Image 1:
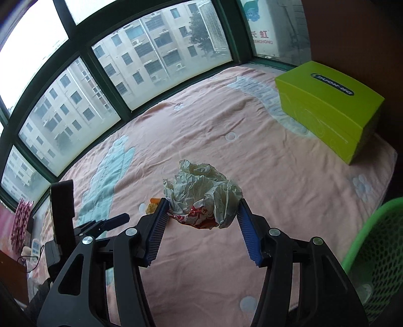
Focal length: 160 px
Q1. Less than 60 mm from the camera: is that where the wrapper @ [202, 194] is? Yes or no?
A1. no

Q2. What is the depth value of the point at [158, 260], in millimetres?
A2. about 201 mm

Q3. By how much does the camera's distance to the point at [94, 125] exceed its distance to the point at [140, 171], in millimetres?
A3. about 234 mm

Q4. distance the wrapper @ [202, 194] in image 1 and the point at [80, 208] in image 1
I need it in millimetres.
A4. about 473 mm

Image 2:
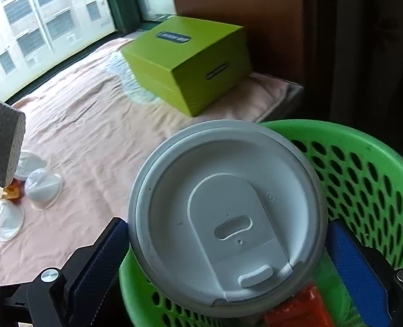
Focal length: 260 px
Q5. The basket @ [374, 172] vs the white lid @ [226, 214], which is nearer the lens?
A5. the white lid

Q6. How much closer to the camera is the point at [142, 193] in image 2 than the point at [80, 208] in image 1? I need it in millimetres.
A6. 254 mm

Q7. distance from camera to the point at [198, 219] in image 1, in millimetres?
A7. about 107 mm

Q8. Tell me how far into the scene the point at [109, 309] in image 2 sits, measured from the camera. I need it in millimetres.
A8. about 263 mm

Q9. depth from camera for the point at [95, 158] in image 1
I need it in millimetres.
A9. about 520 mm

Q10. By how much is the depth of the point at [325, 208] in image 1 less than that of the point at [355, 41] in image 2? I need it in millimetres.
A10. 330 mm

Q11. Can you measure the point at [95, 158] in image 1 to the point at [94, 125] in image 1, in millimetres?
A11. about 186 mm

